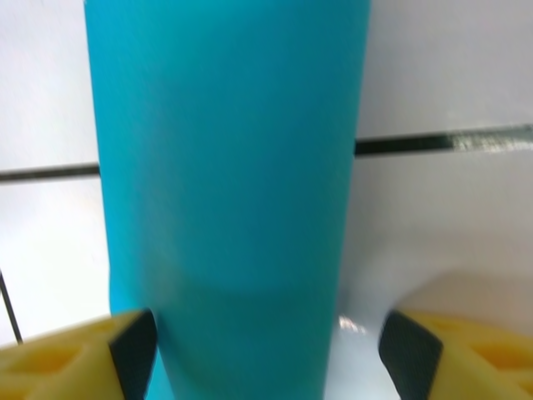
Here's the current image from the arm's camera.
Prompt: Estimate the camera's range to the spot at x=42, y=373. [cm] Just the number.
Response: 7.0

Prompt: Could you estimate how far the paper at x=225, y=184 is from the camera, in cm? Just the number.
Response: 8.2

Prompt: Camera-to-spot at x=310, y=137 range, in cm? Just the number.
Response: 7.6

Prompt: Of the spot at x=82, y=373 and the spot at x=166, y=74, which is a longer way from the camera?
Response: spot at x=166, y=74

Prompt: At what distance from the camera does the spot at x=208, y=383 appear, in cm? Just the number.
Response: 10.1

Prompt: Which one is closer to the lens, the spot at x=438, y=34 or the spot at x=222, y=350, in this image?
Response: spot at x=438, y=34

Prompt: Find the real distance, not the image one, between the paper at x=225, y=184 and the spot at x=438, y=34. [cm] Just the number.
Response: 5.8

